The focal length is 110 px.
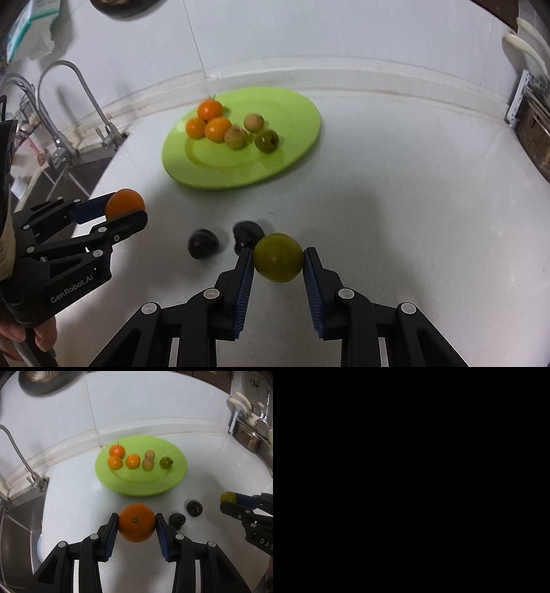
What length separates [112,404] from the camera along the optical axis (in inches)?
10.26

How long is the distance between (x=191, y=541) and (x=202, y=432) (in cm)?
50.6

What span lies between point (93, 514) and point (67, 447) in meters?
0.241

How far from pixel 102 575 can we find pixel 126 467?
221mm

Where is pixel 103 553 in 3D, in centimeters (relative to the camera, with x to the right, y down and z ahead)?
(-2.2, 4.8, 6.2)

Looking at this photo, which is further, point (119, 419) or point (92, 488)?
point (119, 419)

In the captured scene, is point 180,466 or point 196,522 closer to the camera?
point 196,522

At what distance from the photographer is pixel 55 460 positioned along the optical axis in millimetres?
299

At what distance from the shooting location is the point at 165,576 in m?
0.115

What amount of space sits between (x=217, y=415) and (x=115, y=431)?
0.500 m

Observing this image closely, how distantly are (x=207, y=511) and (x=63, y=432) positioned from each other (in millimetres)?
424

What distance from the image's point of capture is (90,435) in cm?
30.5

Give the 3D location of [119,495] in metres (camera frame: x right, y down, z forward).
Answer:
(-0.033, 0.026, 0.214)

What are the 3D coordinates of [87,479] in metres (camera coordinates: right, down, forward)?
(-0.115, -0.006, 0.246)

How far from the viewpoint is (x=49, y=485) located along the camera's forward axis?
24.4 centimetres

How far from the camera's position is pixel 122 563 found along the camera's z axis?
133 mm

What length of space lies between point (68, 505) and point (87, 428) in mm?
229

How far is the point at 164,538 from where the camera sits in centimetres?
7.6

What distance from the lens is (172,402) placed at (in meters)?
0.299

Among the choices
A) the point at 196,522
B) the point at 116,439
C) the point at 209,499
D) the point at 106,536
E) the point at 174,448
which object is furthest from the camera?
the point at 116,439

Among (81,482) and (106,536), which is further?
(81,482)

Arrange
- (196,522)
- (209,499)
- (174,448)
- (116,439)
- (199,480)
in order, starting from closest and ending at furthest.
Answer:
(196,522), (209,499), (199,480), (174,448), (116,439)

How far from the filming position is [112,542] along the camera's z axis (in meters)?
0.079
